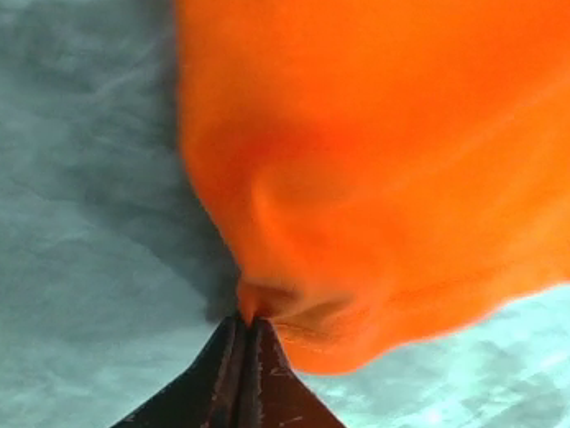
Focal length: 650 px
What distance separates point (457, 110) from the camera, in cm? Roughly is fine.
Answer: Approx. 12 cm.
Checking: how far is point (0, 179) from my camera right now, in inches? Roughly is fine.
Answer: Approx. 4 in.
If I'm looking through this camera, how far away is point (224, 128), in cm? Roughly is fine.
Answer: Approx. 11 cm.
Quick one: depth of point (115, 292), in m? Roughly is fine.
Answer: Approx. 0.14 m.
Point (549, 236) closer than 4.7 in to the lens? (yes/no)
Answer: No.
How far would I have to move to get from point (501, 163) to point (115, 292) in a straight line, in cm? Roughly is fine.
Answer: Approx. 9 cm.
